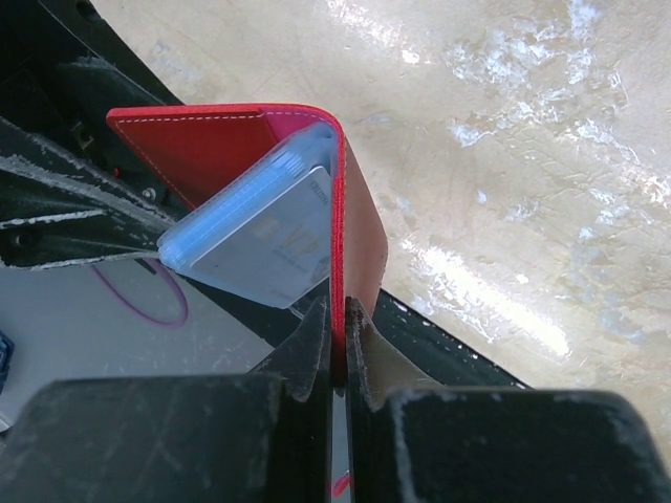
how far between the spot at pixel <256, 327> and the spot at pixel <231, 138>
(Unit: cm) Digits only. 28.9
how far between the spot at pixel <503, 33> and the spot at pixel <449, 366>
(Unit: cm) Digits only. 25.6
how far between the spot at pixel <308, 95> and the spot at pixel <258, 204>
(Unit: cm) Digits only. 24.8
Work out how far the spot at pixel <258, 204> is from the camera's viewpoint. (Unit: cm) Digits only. 12.2
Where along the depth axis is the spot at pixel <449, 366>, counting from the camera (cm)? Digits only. 34.7
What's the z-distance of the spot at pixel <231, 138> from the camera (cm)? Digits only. 14.0
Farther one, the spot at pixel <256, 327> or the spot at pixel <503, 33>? spot at pixel <256, 327>
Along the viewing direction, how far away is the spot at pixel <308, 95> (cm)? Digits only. 33.9
